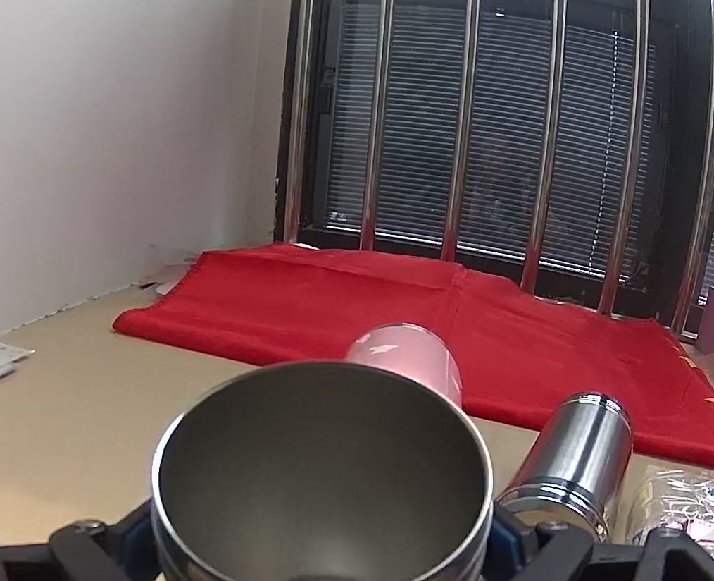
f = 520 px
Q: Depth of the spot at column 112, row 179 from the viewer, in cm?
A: Roughly 62.4cm.
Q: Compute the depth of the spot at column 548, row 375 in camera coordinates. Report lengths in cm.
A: Roughly 47.6cm.
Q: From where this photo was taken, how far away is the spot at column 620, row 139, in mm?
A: Roughly 771mm.
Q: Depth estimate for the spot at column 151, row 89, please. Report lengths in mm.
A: Roughly 664mm.
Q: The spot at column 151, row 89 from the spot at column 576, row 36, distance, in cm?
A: Roughly 66.4cm.
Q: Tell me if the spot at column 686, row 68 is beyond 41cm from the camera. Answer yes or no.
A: Yes.
